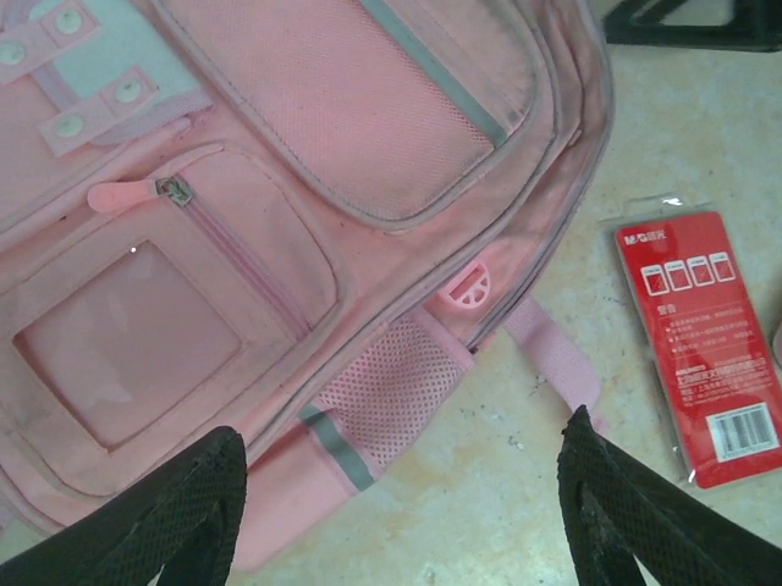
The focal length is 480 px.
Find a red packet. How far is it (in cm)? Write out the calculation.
Pixel: (715, 365)
Edges: (667, 217), (749, 475)
Span in the image = sqrt((749 - 667)^2 + (475 - 217)^2) = 271 px
True span ≈ 15.7 cm
Depth = focal length * true span / span in the image = 480 * 15.7 / 271 = 27.8 cm
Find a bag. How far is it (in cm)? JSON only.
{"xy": [299, 149], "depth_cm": 23.4}
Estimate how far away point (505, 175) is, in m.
0.246
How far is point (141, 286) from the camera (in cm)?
21.3
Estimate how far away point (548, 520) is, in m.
0.271
